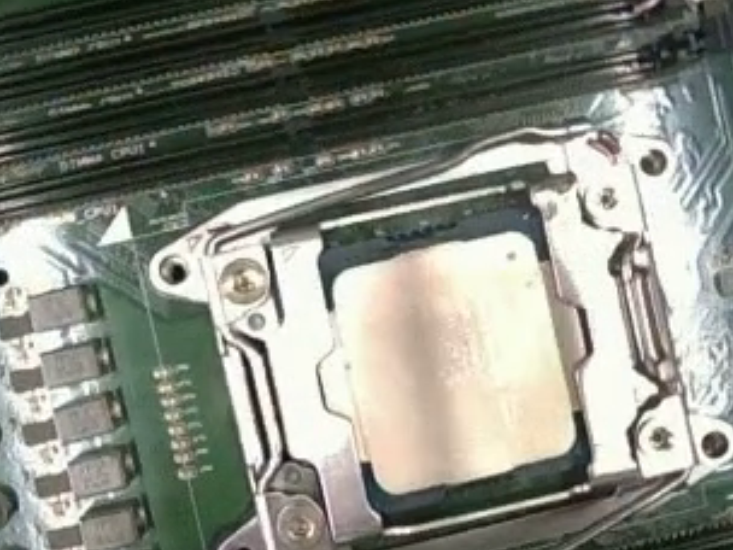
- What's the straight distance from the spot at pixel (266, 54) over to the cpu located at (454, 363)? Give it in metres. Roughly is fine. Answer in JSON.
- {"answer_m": 0.07}
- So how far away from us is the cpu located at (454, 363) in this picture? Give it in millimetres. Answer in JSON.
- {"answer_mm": 178}
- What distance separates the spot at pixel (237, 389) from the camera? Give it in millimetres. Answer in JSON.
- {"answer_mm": 179}
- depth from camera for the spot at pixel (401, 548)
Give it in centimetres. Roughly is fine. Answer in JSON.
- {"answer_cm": 18}
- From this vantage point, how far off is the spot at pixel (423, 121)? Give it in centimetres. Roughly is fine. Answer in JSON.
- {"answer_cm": 18}
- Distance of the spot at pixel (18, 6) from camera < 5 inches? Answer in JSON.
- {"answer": false}
